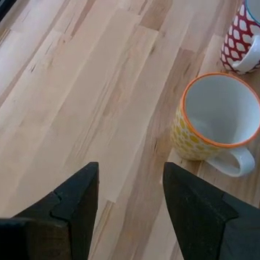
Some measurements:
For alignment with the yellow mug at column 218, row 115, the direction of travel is right.
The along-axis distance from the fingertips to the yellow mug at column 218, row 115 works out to 201 millimeters.
